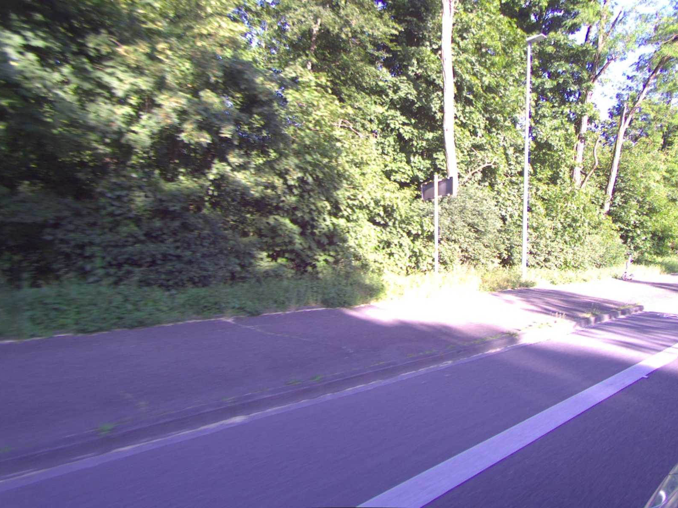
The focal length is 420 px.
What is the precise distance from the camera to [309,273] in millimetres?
10747

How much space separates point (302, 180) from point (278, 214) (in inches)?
37.0

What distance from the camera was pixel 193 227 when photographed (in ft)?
26.1

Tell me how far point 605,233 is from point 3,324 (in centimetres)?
2454

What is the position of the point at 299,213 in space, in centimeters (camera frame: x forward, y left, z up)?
(1011, 93, 92)

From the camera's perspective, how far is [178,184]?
7.62 metres

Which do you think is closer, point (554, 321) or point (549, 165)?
point (554, 321)

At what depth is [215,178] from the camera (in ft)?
27.1

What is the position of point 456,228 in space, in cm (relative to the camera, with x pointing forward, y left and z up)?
(1370, -388, 81)

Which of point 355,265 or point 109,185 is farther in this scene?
point 355,265

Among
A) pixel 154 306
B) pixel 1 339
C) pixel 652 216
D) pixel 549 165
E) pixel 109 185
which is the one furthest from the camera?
pixel 652 216

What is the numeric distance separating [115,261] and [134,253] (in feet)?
1.46

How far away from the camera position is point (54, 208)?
7.18 metres

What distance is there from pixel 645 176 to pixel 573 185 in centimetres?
1274

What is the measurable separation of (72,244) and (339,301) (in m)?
4.94

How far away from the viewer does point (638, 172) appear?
26.2 meters

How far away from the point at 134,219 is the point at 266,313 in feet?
9.22

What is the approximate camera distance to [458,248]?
13892mm

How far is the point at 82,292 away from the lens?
21.8 feet

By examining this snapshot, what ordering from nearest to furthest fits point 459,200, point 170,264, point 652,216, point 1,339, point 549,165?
point 1,339 < point 170,264 < point 459,200 < point 549,165 < point 652,216

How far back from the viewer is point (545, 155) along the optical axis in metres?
21.4

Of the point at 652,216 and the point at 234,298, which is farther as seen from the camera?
the point at 652,216

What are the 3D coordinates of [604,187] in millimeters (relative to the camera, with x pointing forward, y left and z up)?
(26357, -17139, 4114)
